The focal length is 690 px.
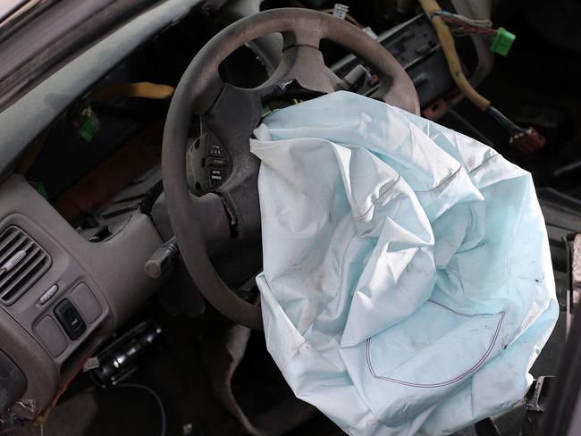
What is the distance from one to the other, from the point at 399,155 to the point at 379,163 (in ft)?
0.16

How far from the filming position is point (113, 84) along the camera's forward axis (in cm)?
166

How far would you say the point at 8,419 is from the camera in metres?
1.27

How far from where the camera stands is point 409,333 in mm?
1000

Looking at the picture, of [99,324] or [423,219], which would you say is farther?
[99,324]

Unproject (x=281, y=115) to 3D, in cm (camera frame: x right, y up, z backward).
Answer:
(-2, 17, -112)

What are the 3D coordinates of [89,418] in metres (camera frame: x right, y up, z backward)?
(-0.49, -0.49, -1.67)

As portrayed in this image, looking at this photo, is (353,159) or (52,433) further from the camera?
(52,433)

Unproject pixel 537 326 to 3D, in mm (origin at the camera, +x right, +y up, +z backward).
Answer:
(351, -154, -976)

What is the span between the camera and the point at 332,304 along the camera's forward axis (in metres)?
1.01

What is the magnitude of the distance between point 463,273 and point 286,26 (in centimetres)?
50

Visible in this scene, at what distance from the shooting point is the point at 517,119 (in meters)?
1.88

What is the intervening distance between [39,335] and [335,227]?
527 millimetres

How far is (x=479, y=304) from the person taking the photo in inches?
39.9

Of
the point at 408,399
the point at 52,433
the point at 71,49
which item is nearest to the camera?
the point at 408,399

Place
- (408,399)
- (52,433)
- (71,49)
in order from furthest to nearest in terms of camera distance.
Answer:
(52,433)
(71,49)
(408,399)

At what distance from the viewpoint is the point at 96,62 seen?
124 cm

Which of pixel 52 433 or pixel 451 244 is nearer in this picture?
pixel 451 244

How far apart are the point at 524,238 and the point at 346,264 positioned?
10.7 inches

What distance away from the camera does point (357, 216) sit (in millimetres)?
991

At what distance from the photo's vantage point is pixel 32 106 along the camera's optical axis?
3.80 ft

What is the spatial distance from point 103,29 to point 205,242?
42 cm

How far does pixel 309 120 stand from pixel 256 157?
0.34 ft
